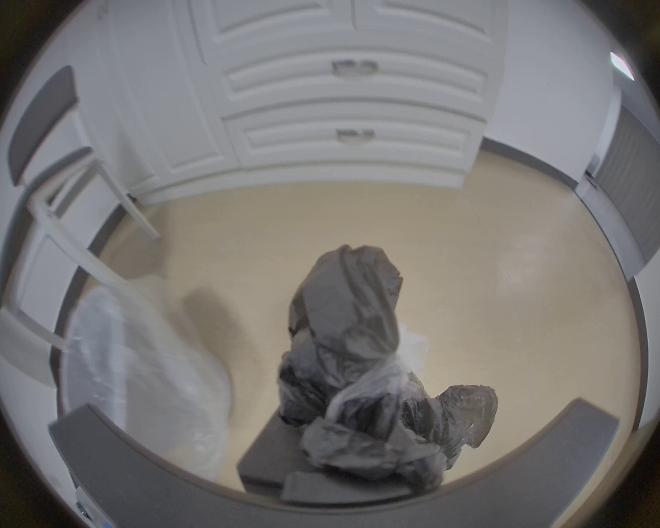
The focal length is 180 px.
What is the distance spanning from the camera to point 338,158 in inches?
20.35

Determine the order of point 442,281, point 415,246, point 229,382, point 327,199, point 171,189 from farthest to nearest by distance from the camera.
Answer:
point 171,189, point 327,199, point 415,246, point 442,281, point 229,382

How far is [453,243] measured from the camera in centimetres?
41.0

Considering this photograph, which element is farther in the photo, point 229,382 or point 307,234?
point 307,234

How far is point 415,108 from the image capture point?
0.352 m

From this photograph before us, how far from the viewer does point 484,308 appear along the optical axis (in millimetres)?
311

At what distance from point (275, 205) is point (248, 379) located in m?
0.479

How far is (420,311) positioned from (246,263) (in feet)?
1.351

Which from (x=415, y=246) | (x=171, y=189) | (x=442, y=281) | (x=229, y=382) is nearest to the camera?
(x=229, y=382)

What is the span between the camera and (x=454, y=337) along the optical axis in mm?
291

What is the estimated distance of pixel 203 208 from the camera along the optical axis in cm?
59.1

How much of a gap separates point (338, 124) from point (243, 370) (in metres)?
0.638

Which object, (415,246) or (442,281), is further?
(415,246)

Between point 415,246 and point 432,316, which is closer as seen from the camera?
point 432,316

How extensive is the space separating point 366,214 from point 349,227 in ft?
0.233

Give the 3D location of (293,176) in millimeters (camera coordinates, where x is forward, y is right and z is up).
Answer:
(594, -131, 314)

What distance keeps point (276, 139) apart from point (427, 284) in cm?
58.0

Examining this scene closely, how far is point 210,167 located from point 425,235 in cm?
77.0

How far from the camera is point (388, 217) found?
18.64 inches

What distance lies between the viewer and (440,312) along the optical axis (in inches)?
12.60

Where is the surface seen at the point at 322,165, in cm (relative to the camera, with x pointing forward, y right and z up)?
(55.0, -2.4, 32.9)

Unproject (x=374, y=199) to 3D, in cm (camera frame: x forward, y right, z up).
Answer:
(52.0, 13.8, 19.7)

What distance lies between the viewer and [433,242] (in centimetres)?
41.6
